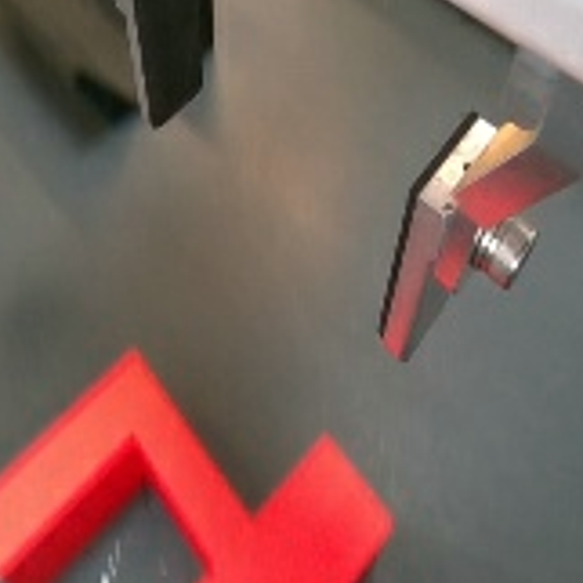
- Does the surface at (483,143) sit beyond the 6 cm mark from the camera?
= Yes
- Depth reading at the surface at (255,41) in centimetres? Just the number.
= 32.4
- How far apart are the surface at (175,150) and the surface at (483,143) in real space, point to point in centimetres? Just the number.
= 19.8
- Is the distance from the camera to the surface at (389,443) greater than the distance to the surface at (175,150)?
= No
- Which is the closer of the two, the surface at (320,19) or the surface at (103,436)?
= surface at (103,436)
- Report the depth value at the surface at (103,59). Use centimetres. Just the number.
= 30.2
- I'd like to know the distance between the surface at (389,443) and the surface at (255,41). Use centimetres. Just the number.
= 19.2
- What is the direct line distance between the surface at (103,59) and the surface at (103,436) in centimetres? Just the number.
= 18.0
